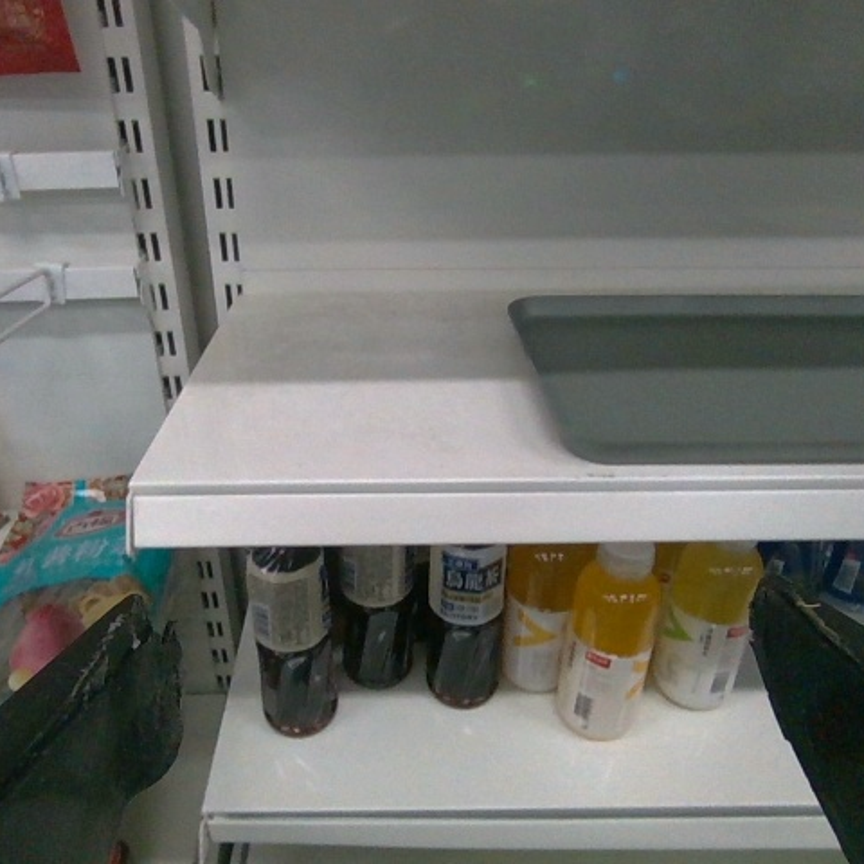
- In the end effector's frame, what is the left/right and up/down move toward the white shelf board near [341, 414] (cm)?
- Left 3.5 centimetres / down 15.8 centimetres.
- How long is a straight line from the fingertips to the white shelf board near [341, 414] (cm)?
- 38.8 centimetres.
